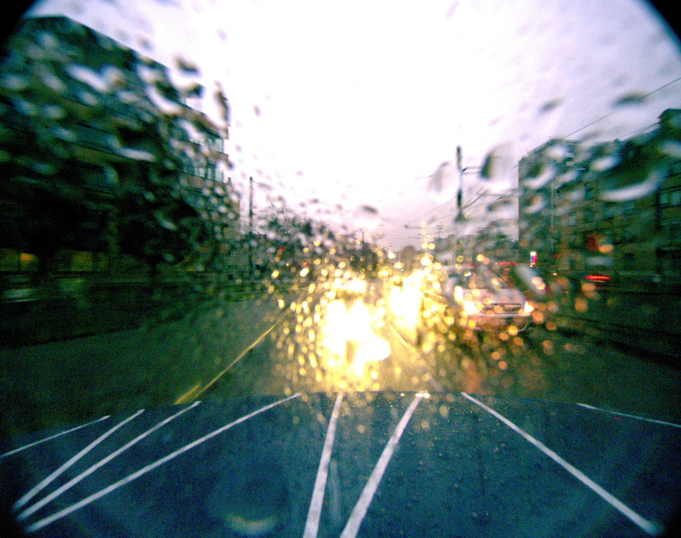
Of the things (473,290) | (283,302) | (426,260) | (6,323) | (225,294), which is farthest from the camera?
(426,260)

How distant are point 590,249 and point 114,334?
169 feet

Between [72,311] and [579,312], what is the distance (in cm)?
1619

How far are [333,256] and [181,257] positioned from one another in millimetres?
48397

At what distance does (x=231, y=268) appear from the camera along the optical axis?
165ft

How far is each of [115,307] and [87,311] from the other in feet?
3.08

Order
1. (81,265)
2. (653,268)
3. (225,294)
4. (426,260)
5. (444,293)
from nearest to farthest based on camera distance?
(444,293)
(225,294)
(81,265)
(653,268)
(426,260)

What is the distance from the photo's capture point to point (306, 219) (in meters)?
26.0

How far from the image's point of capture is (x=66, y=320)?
7.58 metres

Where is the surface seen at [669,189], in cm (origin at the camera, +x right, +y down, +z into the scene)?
(3653, -911, 2665)

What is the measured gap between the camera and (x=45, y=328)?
6.23 metres

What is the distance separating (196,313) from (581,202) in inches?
2024

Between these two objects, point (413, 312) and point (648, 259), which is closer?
point (413, 312)

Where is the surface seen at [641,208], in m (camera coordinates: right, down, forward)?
(36.50, -7.70, 29.14)

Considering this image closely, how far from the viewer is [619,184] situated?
3151 centimetres

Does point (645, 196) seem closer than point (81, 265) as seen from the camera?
No

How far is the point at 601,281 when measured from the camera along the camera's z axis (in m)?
23.6

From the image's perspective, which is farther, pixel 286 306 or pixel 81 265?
pixel 81 265

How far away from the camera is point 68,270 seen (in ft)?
63.5

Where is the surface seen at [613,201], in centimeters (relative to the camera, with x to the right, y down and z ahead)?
(3641, -934, 3206)

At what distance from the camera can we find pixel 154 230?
1582 cm

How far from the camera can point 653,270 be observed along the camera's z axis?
28.0 meters

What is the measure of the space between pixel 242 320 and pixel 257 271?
4456 cm
